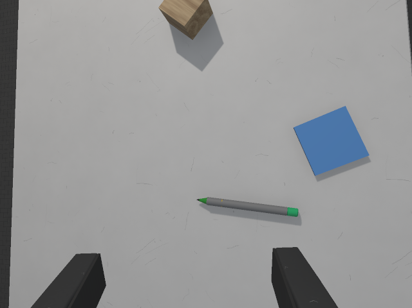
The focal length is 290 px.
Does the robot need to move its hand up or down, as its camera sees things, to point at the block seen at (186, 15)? Up.
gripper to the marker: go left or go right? Right.
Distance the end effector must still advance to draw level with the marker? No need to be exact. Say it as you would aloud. Twenty-six centimetres.
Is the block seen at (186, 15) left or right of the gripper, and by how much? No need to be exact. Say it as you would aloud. Left: two centimetres.
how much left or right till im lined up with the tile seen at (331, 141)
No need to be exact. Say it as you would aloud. Right: seventeen centimetres.
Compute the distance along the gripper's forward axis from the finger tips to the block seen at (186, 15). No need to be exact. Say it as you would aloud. Thirty-five centimetres.
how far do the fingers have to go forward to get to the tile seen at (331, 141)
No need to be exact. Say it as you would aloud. Twenty-seven centimetres.
